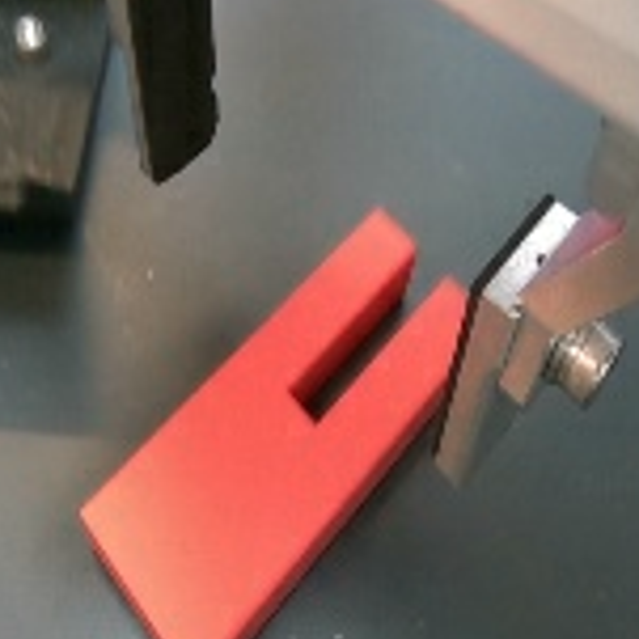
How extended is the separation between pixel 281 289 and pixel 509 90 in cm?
10.3

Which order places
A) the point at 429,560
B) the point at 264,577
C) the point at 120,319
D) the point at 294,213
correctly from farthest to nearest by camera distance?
the point at 294,213
the point at 120,319
the point at 429,560
the point at 264,577

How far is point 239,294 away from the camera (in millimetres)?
190

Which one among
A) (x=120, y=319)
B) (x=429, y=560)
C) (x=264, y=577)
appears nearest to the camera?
(x=264, y=577)

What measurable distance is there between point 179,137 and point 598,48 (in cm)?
12.0

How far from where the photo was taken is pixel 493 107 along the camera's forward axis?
0.765 feet

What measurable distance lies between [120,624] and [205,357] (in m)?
0.058

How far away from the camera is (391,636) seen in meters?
0.151

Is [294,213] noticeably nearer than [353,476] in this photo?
No

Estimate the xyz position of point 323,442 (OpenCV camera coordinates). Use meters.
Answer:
(0.001, 0.022, 0.154)

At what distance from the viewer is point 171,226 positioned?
0.199 metres

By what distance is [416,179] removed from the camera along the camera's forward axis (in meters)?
0.215

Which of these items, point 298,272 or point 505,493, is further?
point 298,272

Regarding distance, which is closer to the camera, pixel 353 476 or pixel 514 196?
pixel 353 476

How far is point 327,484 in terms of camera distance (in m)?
0.149

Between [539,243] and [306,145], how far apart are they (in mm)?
113

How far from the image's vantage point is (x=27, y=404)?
6.63 inches

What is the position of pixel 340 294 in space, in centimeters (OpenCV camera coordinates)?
(0.5, -0.5, 17.4)

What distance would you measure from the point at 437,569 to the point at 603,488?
4.8cm

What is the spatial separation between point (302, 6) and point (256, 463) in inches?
5.83

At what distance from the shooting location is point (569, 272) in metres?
0.105

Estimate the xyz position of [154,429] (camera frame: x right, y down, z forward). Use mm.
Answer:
(-43, 22, 168)

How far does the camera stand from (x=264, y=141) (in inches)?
8.57
